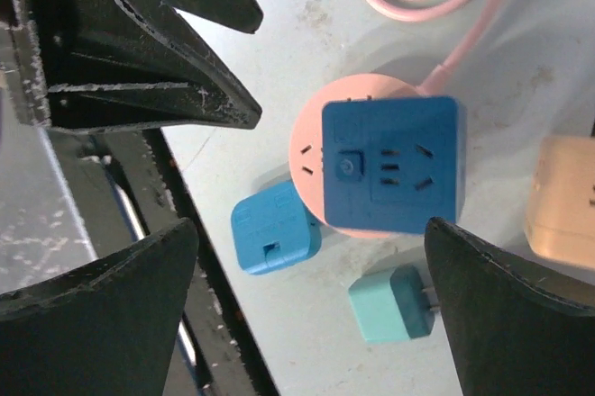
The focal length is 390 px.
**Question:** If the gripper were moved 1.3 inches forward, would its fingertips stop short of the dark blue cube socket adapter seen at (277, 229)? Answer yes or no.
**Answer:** Yes

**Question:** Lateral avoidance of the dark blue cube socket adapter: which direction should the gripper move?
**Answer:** Right

